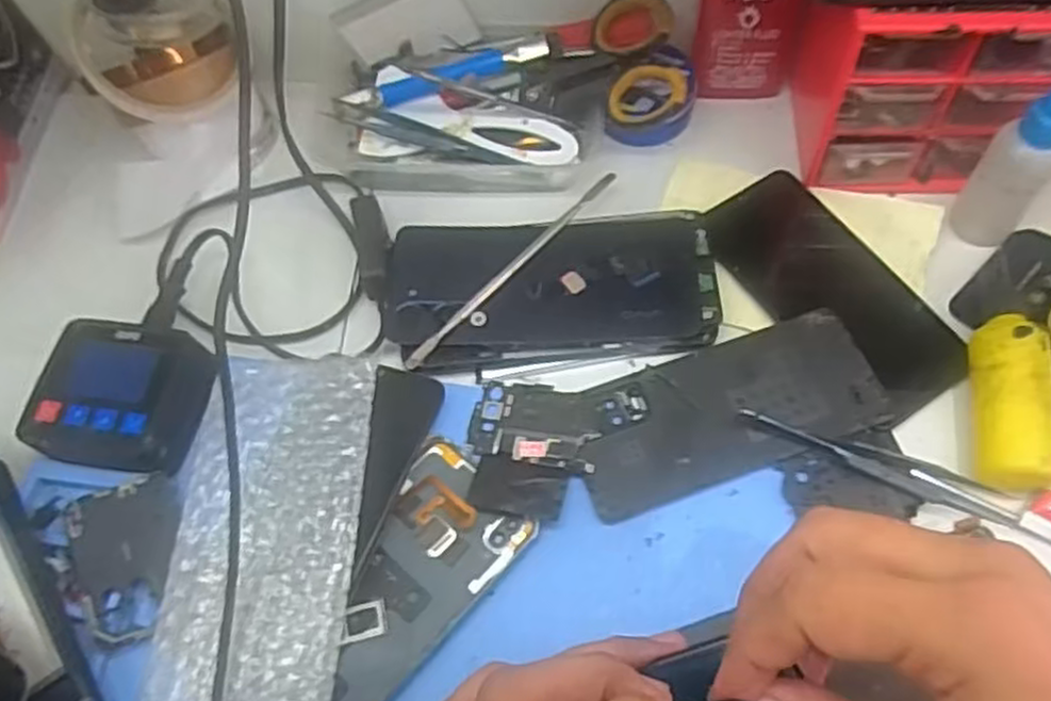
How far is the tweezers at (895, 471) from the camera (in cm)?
37.8
